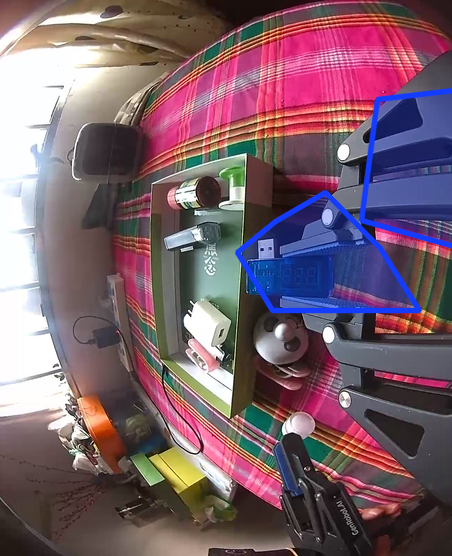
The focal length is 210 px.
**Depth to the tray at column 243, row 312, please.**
16.1 centimetres

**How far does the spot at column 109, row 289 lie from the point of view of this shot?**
47.0 centimetres

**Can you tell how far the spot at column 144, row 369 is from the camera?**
46.0 centimetres

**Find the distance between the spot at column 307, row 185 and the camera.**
14.2 centimetres

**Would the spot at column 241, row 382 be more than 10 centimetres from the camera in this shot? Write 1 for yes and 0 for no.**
1

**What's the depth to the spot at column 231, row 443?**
26.1 centimetres

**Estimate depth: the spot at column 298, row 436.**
13.5 centimetres

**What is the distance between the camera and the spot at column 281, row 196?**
15.8 centimetres

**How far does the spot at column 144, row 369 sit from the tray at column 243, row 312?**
42.4 centimetres

